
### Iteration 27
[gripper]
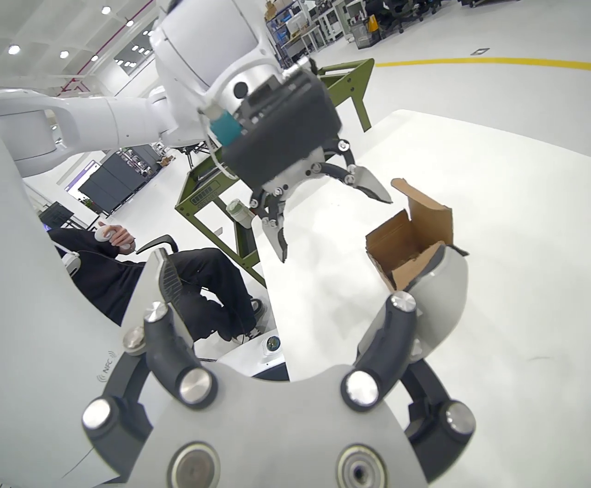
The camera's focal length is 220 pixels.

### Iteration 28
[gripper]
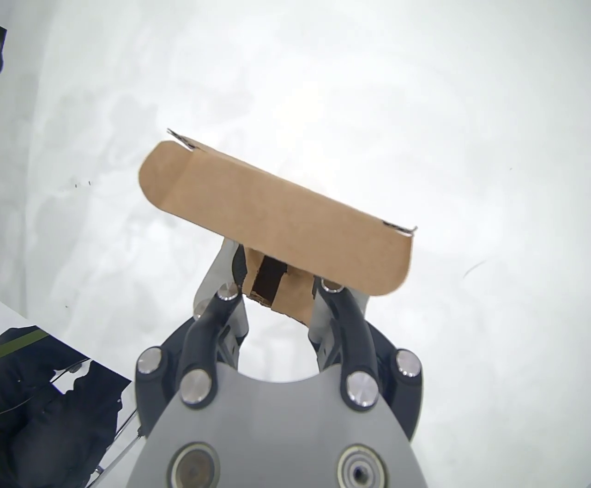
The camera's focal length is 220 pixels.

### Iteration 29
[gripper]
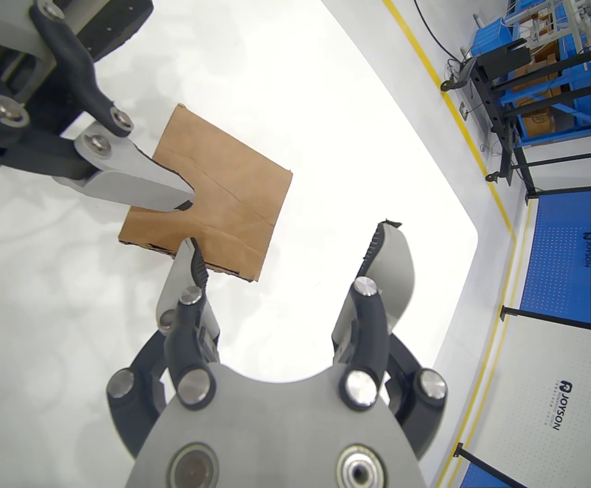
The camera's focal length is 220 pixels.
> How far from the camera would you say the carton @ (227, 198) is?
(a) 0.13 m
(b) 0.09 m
a
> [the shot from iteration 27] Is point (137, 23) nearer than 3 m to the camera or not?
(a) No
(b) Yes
a
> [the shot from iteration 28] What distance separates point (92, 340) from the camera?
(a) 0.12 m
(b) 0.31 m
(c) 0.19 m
b
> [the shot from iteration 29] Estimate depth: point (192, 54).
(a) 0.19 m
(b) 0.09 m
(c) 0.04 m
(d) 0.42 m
a
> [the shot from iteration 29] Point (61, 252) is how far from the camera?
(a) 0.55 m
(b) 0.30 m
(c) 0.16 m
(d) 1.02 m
c
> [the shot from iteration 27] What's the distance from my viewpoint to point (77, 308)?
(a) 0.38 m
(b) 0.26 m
b
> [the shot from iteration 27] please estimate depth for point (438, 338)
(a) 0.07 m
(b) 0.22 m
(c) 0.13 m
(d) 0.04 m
a
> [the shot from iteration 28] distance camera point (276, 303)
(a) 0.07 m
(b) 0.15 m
b
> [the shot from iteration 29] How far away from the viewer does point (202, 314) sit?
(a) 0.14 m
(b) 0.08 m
b
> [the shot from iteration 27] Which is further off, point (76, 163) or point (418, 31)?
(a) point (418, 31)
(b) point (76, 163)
b
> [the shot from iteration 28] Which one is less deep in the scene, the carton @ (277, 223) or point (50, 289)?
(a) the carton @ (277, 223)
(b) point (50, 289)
a
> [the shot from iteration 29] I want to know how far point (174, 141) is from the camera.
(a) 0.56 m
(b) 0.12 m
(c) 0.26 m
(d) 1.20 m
b
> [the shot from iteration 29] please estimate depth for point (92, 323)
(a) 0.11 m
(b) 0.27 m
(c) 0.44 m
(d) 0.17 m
d
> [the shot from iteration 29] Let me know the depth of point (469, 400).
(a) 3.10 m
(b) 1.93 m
b
